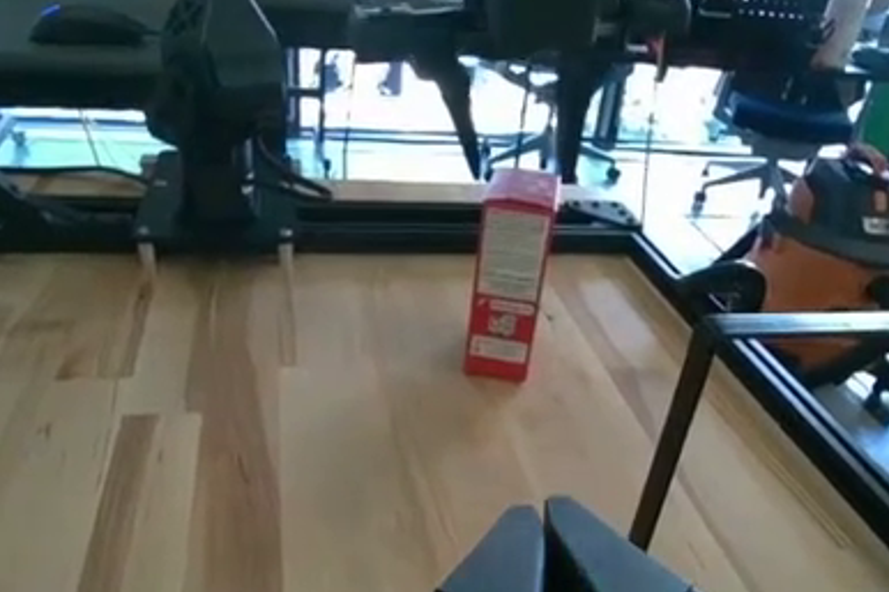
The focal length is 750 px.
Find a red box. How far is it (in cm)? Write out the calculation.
Location: (519, 203)
Edge pixels: (494, 375), (525, 170)
Apparent span = √((525 − 494)² + (375 − 170)²) = 207 px
Actual span ≈ 13.2 cm
Distance = focal length × actual span ÷ apparent span = 750 × 13.2 ÷ 207 = 47.8 cm
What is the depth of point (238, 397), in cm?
45.8
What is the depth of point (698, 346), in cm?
20.5
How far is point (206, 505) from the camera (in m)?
0.379
